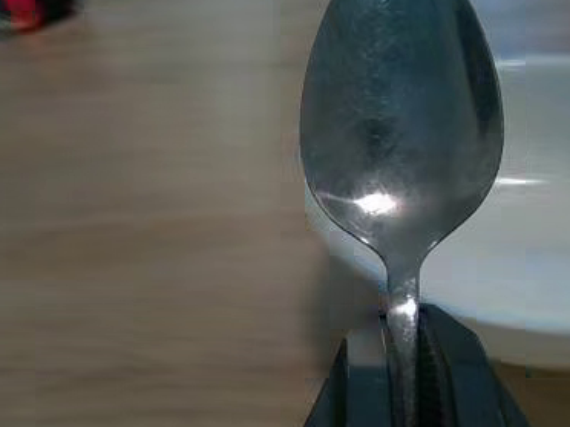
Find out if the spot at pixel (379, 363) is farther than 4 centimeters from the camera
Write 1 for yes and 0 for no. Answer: 1
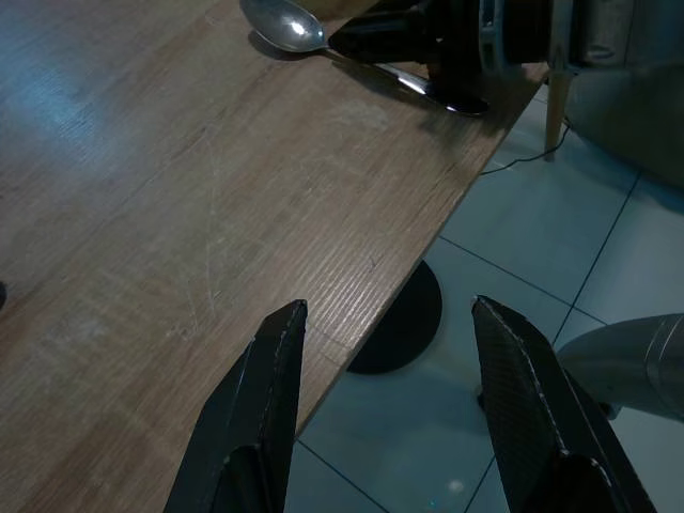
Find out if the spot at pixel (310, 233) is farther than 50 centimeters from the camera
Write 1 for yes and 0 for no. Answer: 0
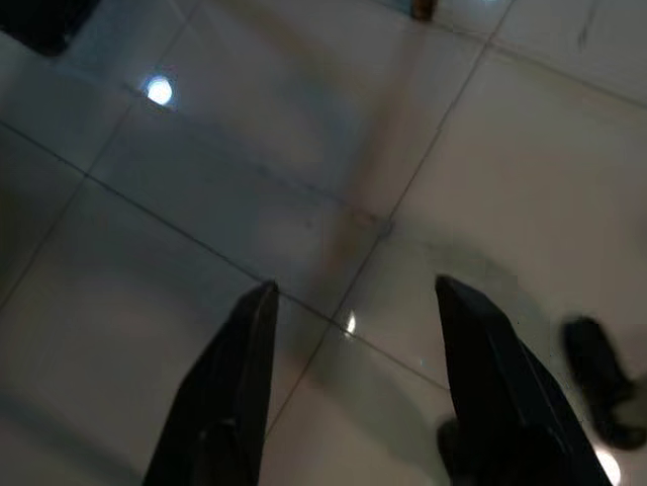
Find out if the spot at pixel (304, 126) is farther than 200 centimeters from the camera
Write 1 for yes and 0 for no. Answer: 0
